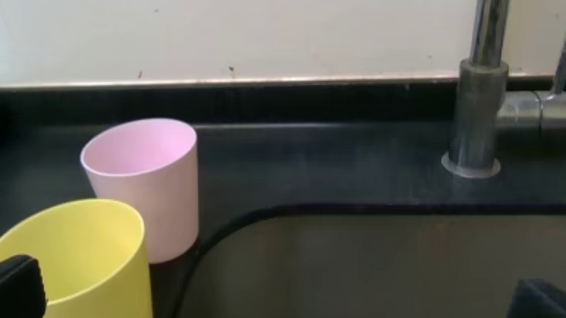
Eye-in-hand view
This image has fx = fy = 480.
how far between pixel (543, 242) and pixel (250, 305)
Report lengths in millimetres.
219 mm.
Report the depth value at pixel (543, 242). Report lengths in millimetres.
358 mm.
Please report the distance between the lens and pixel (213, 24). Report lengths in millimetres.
474 mm.
